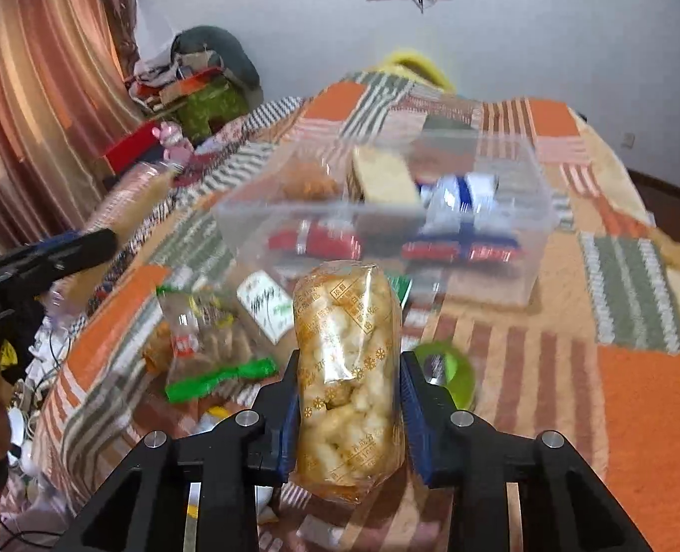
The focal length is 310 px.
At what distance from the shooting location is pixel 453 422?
0.226 feet

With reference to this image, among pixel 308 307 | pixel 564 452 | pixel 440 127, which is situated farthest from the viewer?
pixel 440 127

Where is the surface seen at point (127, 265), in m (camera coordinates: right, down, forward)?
(-0.559, -0.032, 0.672)

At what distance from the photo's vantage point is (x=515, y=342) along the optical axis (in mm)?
170

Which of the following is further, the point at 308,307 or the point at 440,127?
the point at 440,127

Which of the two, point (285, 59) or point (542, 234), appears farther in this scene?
point (285, 59)

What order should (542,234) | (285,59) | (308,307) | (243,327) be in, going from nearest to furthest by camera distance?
(308,307) → (542,234) → (243,327) → (285,59)

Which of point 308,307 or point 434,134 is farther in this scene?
point 434,134

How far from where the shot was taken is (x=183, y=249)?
1.168 feet

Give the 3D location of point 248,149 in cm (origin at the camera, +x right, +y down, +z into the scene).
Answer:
(-20.5, -28.3, 63.0)

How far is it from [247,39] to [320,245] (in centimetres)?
180.6

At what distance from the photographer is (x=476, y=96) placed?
1.262 m

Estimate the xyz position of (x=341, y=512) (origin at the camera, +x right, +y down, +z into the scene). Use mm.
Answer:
(0, 113, 117)

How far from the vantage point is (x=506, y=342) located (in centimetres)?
17.1

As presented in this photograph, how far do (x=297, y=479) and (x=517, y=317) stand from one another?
172mm

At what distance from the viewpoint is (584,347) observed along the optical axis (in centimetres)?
15.2

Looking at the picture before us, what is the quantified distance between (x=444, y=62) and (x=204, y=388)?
162.7cm

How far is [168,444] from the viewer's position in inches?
2.40

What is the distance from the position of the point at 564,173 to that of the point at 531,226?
386 millimetres

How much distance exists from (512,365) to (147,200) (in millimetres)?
237

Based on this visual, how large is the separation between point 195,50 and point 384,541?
203.4 centimetres

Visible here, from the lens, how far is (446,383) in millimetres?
127

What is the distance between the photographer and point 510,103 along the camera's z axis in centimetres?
56.4
